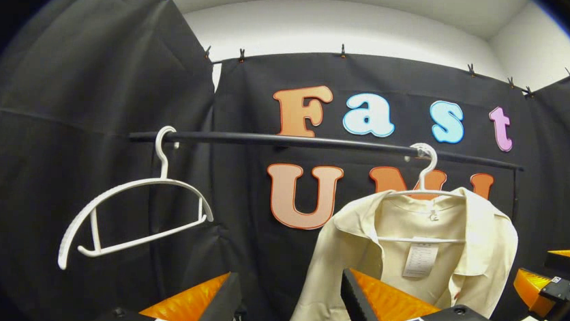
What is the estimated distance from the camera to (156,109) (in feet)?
2.098

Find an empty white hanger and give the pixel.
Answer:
(134, 216)

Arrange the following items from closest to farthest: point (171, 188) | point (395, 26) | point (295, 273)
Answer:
point (171, 188) < point (295, 273) < point (395, 26)

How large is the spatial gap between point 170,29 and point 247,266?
4.123ft

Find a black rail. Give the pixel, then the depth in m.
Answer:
(298, 142), 0.326 m

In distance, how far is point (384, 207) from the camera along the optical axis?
1.207ft

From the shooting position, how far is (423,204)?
34.3 cm

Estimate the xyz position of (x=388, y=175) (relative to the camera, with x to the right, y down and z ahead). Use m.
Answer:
(0.432, 0.068, 0.839)

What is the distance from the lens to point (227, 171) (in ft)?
3.205

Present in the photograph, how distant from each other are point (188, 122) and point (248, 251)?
724mm

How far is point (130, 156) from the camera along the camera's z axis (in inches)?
20.57

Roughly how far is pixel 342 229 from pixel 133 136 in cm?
42.3

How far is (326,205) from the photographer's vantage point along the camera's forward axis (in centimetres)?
88.2

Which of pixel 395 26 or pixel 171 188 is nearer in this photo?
pixel 171 188

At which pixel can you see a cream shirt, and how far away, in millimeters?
(401, 267), 310 millimeters

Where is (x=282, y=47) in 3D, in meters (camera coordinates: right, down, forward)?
(-0.019, -0.786, 1.172)

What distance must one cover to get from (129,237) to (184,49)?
2.829ft

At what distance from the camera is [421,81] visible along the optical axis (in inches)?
36.43

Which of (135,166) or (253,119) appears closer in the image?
(135,166)

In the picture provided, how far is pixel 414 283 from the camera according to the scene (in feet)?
0.928
